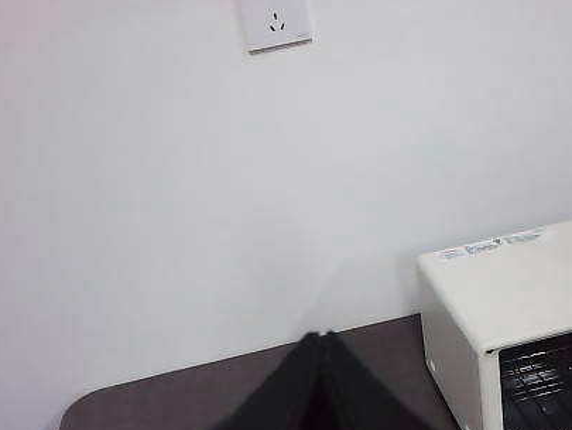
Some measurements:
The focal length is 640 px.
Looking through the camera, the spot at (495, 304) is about 68.0 cm away.
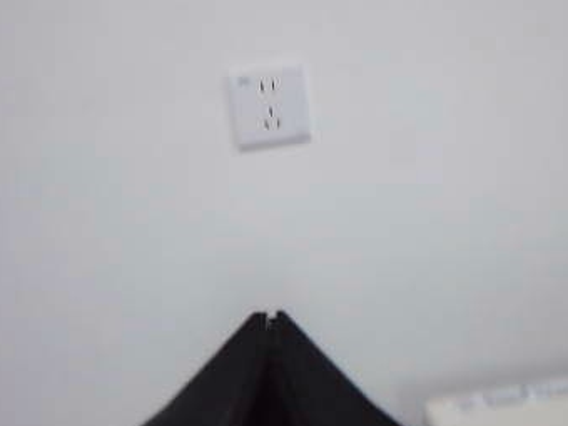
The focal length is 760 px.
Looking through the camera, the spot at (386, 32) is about 85.5 cm away.
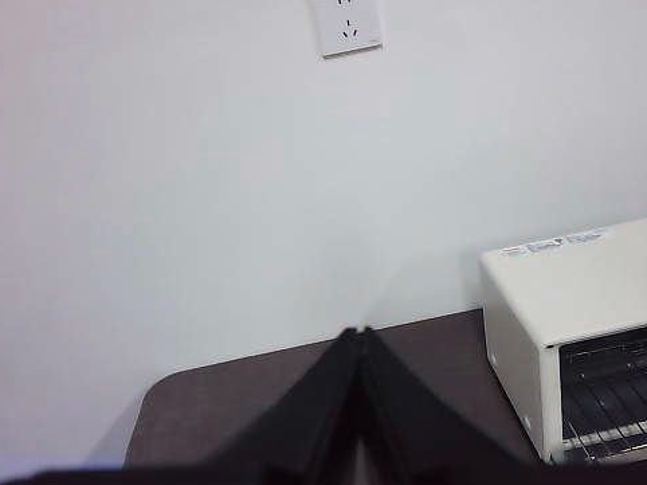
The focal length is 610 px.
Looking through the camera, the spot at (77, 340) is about 100.4 cm away.
